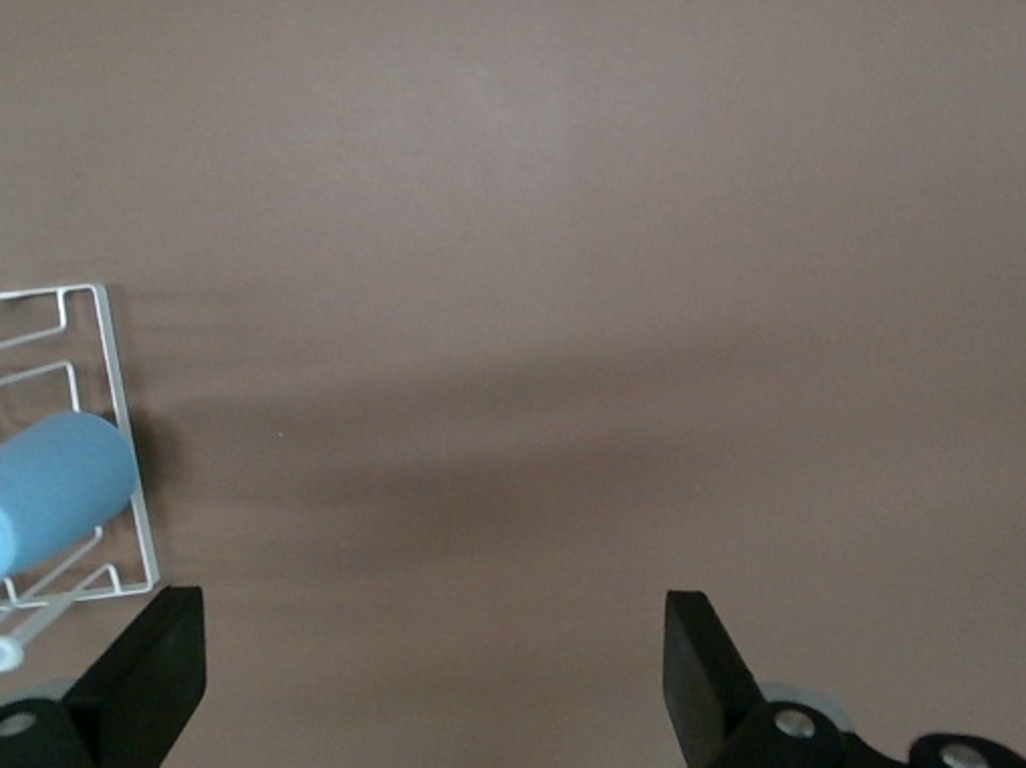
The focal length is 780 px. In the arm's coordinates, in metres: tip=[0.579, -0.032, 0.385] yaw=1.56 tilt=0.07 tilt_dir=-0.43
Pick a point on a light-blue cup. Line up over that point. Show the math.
Light-blue cup: at (29, 498)
Where the gripper would land: (488, 314)
Gap right in the image ≈ -0.261 m
Gap up in the image ≈ -0.082 m
Image right, in the arm's axes = (cos(yaw), sin(yaw)) = (cos(1.56), sin(1.56)) = (0.011, 1.000)
Image up, in the arm's axes = (-sin(yaw), cos(yaw)) = (-1.000, 0.011)
Move = gap right * image right + gap up * image up = -0.261 * (0.011, 1.000) + (-0.082) * (-1.000, 0.011) = (0.079, -0.262) m
New position = tip + move = (0.579, -0.032) + (0.079, -0.262) = (0.658, -0.294) m
Distance to move = sqrt(0.079^2 + (-0.262)^2) = 0.274 m
Lined up already (within 0.02 m)? 0.274 >= 0.02, so no
